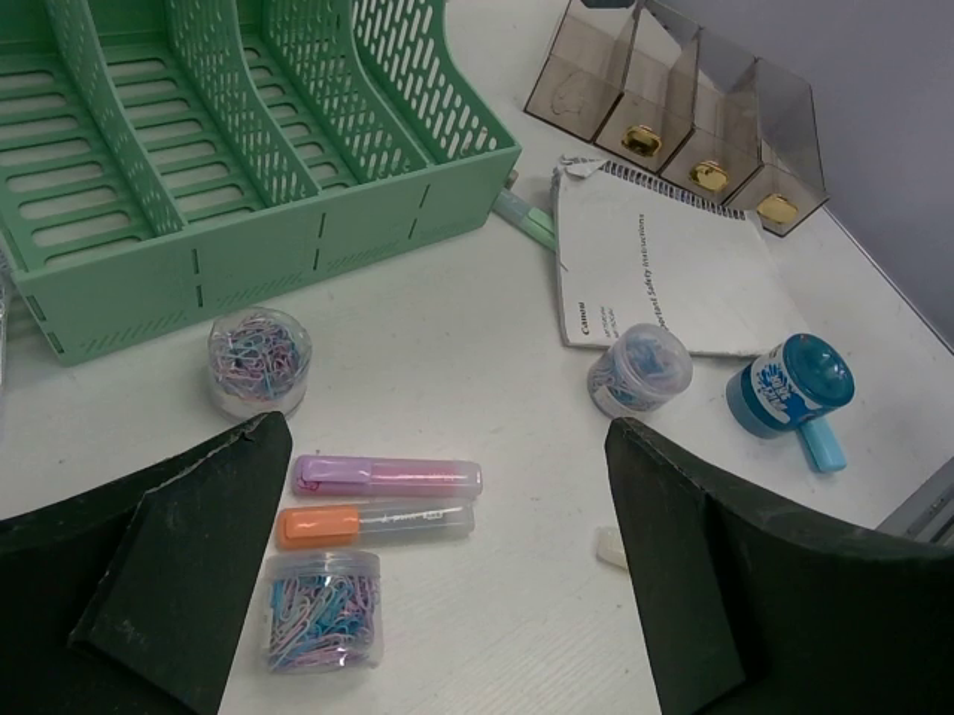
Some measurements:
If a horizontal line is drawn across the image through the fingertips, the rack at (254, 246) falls above it.
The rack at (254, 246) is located 25 cm from the end effector's fingertips.
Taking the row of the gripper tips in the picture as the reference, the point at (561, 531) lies below it.
